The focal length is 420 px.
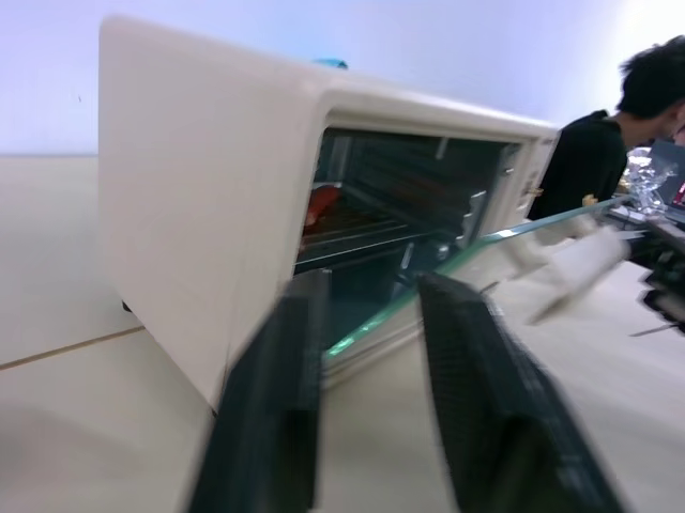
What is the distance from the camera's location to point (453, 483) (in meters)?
0.07

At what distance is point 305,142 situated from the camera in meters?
0.14

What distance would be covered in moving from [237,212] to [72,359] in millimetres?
184

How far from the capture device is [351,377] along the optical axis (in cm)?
30.2

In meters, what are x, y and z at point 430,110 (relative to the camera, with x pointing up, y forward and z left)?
(0.070, 0.198, -0.042)

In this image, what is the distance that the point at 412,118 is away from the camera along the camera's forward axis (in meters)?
0.19

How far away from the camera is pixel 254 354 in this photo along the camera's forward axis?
68mm

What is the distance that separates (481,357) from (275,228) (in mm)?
109

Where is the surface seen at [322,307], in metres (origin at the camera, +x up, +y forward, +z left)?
(-0.009, 0.078, 0.004)

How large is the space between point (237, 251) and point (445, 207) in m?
0.27

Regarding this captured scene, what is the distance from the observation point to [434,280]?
9.4cm

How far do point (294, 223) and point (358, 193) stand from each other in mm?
325

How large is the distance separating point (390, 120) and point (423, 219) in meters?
0.25

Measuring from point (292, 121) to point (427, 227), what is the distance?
298 millimetres

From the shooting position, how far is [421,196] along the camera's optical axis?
1.390 ft

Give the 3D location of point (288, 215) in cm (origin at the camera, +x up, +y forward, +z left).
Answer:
(1.6, 15.5, 2.0)

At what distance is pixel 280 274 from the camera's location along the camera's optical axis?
164mm

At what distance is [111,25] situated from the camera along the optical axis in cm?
20.9
